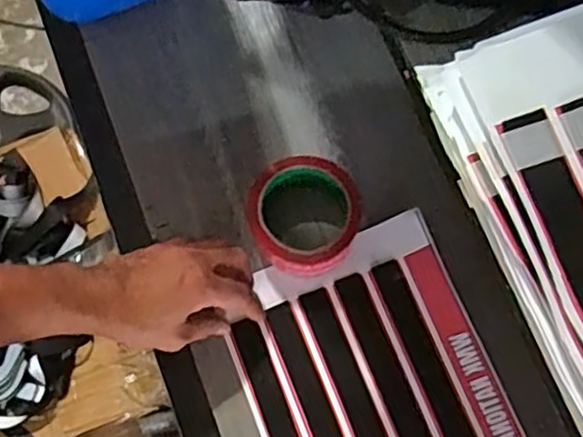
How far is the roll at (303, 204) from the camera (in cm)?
61.4
